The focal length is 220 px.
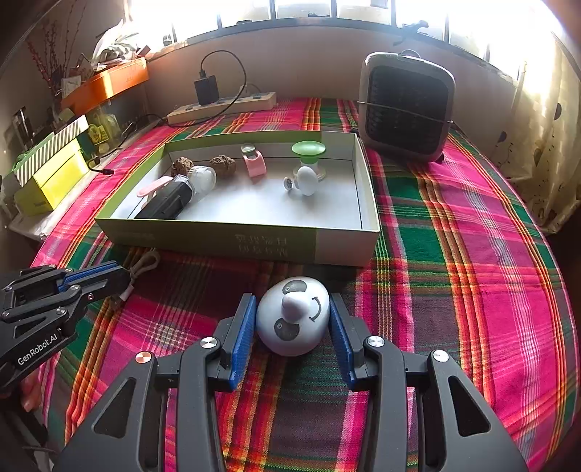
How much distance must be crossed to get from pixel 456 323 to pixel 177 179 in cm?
26.2

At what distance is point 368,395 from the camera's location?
0.315 feet

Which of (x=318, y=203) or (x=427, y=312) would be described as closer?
(x=427, y=312)

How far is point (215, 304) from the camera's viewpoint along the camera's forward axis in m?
0.138

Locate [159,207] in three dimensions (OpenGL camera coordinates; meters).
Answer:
(-0.111, 0.032, -0.167)

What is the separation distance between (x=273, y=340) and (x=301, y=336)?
0.014 m

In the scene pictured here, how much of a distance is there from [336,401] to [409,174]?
0.234m

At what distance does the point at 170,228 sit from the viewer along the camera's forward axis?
142mm

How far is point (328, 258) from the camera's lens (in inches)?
5.68

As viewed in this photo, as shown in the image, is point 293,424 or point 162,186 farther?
point 162,186

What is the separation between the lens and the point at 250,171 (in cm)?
21.4

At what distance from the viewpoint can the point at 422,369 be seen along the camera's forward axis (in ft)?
0.209

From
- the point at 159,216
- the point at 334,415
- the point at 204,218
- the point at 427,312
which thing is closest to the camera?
the point at 334,415

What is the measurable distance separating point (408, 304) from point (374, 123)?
21.1 centimetres

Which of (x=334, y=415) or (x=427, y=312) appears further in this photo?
(x=427, y=312)

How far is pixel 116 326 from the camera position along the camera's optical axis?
0.125 meters

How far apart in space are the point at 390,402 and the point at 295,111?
45.2cm

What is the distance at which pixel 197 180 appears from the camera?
196 mm

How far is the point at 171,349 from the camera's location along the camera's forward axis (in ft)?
0.386

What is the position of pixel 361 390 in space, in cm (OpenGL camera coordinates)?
(2.6, -5.3, -6.5)

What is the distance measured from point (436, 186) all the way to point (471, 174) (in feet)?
0.349

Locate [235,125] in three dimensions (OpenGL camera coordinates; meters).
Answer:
(-0.095, 0.209, -0.348)

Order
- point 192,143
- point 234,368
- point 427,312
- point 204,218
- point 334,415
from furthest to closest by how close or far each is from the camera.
point 192,143, point 204,218, point 427,312, point 334,415, point 234,368
